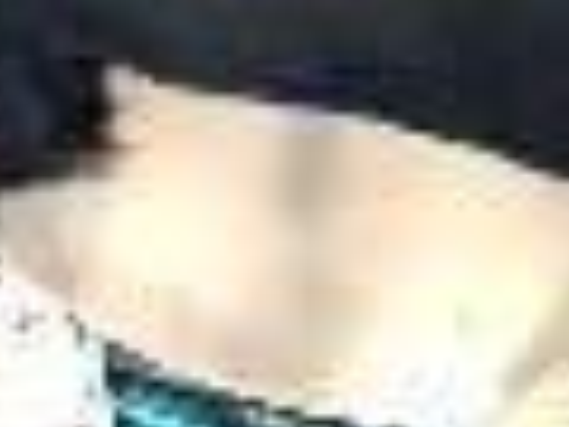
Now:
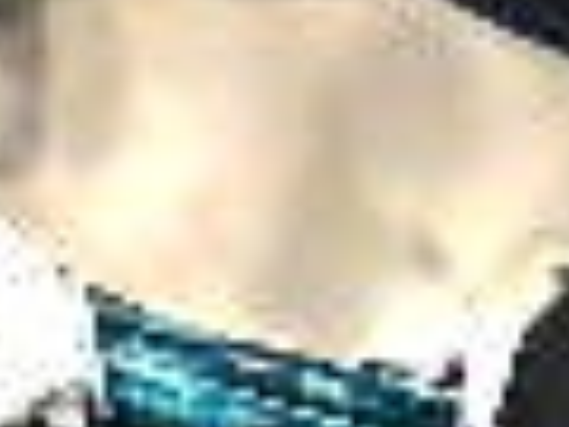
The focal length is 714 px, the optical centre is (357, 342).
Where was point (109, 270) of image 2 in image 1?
[117, 331]
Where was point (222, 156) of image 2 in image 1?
[248, 229]
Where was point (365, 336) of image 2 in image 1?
[385, 409]
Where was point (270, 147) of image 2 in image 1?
[297, 223]
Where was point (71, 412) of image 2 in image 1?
out of view
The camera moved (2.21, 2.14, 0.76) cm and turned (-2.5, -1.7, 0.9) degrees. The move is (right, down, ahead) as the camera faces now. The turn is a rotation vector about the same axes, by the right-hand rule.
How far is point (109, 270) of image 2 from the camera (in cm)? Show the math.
Match in image 1: (117, 331)
Lens distortion: too large to triangulate
Depth by eye: about 42.2 cm
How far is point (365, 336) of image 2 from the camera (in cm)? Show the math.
Match in image 1: (385, 409)
Lens distortion: small
With the camera's turn undone = (385, 409) rotated by (2.5, 1.7, -0.9) degrees = (407, 377)
Disparity in x = 407 - 365 = 42 px
Pixels from centre = 407 - 357 = 50 px
Depth = (focal length * move right - pixels from centre * move ahead) / disparity = (714 * 2.21 - 50 * 0.76) / 42 = (1577.94 - 38) / 42 = 1539.94 / 42 = 36.7 cm
